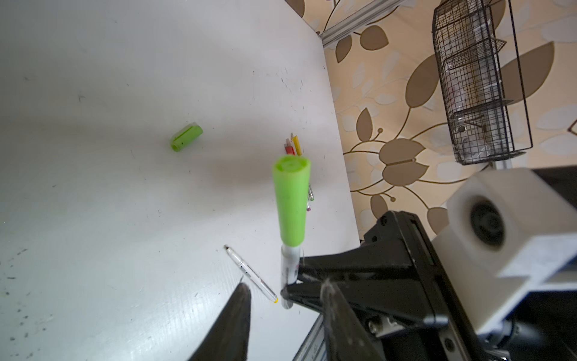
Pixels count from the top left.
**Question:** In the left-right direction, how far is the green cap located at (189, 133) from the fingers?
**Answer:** left by 11.5 centimetres

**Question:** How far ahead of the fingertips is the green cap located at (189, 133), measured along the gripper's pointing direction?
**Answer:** 17.0 centimetres

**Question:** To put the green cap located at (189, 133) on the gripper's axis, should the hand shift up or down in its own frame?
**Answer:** up

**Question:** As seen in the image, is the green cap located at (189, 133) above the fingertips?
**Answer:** yes

